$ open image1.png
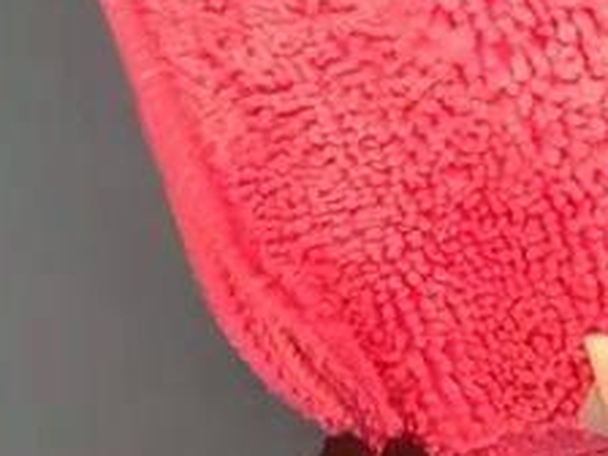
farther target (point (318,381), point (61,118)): point (61,118)
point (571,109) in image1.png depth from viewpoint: 0.117 meters
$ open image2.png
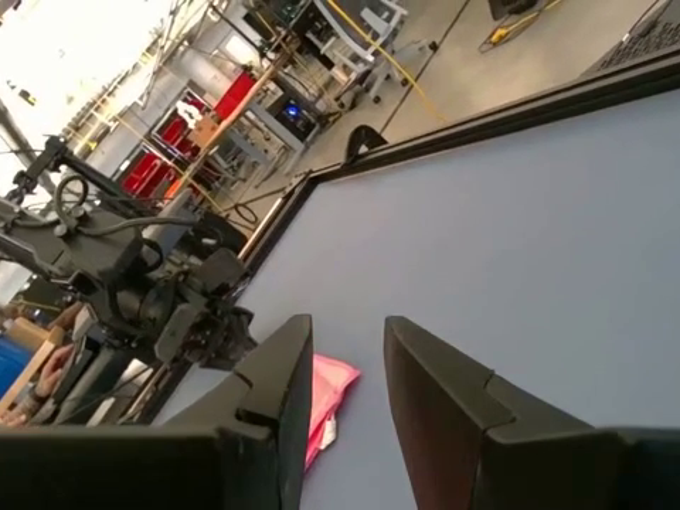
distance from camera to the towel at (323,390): 0.362 meters
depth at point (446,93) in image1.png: 0.121 meters
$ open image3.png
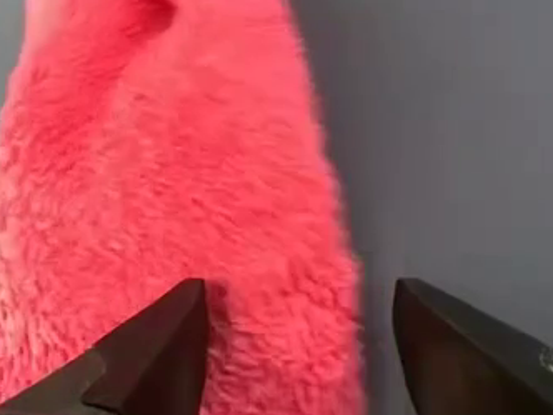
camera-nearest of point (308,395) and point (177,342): point (177,342)
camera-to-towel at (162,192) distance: 0.117 meters
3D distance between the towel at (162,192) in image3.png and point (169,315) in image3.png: 0.039 meters
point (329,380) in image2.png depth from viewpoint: 0.366 meters
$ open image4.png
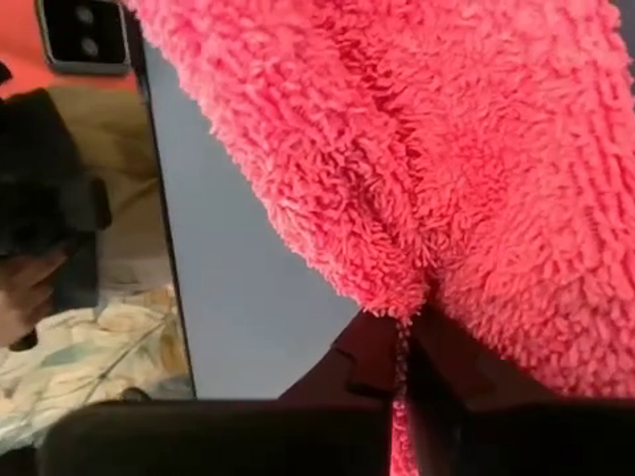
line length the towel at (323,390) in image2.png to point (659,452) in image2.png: 0.341 meters
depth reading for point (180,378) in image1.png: 0.133 meters
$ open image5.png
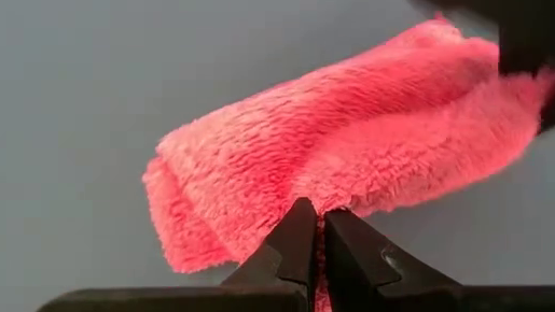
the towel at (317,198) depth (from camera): 0.101 meters
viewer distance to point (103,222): 0.141 meters
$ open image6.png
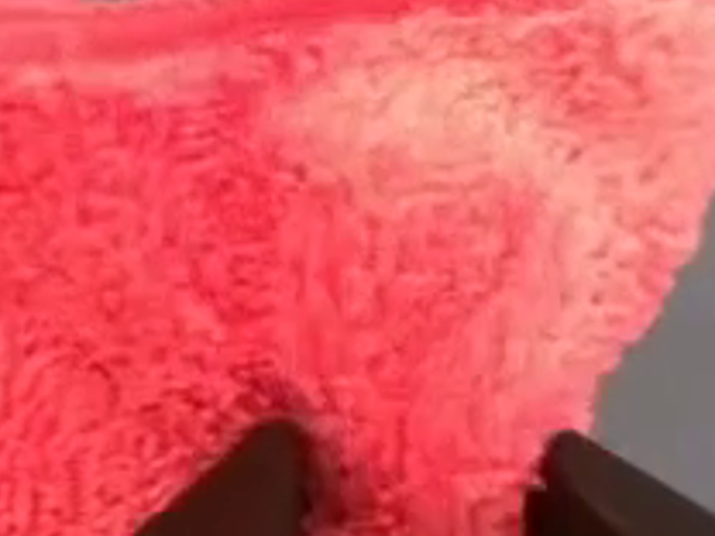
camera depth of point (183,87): 0.117 meters
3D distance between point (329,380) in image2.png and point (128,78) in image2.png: 4.348 meters
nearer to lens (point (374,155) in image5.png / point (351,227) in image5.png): point (351,227) in image5.png
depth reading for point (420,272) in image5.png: 0.061 meters
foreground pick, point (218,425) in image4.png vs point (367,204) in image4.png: point (218,425) in image4.png
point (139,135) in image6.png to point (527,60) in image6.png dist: 0.041 meters
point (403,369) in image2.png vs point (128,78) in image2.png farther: point (128,78) in image2.png
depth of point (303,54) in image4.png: 0.092 meters
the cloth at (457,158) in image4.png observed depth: 0.092 meters
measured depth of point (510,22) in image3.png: 0.126 meters
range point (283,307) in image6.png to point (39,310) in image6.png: 0.027 meters
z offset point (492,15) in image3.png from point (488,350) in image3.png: 0.053 meters
